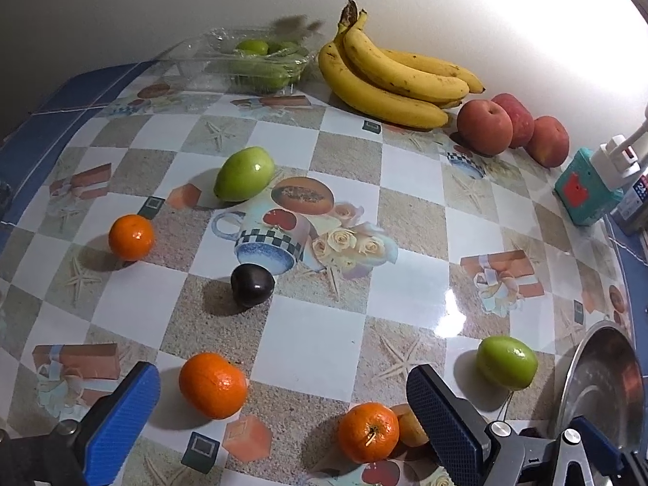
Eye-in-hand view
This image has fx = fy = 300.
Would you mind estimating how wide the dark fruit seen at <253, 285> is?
Approx. 2.9 cm
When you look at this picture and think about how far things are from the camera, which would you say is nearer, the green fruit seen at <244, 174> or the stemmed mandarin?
The stemmed mandarin
